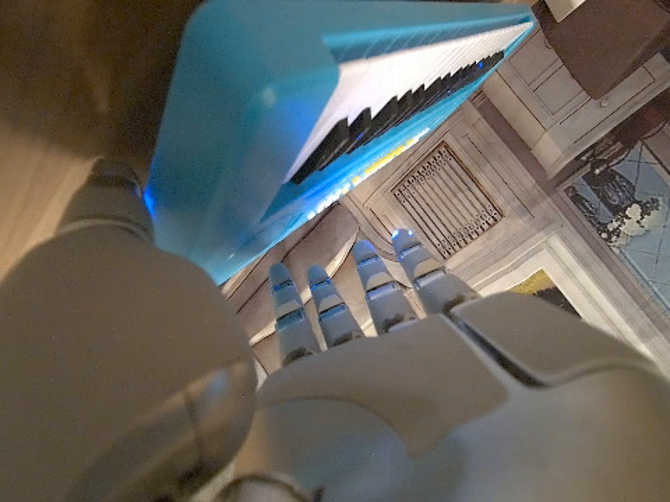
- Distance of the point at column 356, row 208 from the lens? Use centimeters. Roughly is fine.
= 74
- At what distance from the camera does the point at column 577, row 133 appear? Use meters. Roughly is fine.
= 0.60
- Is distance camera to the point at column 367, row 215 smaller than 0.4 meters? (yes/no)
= no
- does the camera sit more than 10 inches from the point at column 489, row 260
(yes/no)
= yes
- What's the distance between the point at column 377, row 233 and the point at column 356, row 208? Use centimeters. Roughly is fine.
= 7
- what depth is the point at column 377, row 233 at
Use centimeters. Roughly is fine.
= 74
